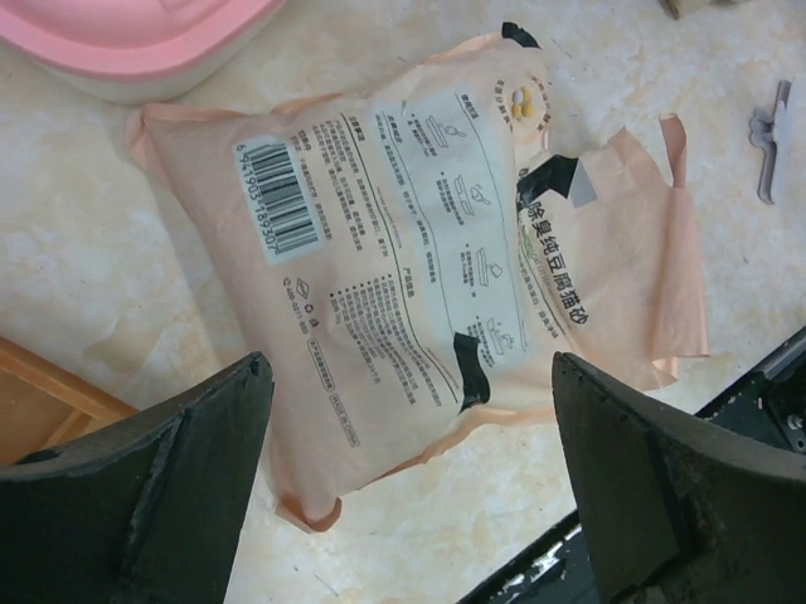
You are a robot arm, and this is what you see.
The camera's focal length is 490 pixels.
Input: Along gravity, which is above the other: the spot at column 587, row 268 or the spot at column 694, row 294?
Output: The one that's higher is the spot at column 694, row 294.
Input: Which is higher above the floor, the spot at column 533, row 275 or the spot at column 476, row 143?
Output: Of the spot at column 533, row 275 and the spot at column 476, row 143, the spot at column 476, row 143 is higher.
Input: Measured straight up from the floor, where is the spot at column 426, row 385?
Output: Measured up from the floor, the spot at column 426, row 385 is at 6.6 cm.
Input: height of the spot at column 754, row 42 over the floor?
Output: Measured up from the floor, the spot at column 754, row 42 is at 0.0 cm.
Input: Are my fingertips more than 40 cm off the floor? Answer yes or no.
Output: No
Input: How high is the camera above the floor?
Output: The camera is 32.1 cm above the floor.
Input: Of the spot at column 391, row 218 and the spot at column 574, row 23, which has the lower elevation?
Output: Of the spot at column 391, row 218 and the spot at column 574, row 23, the spot at column 574, row 23 is lower.
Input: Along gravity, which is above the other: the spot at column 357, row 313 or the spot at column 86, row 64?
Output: The one that's higher is the spot at column 86, row 64.
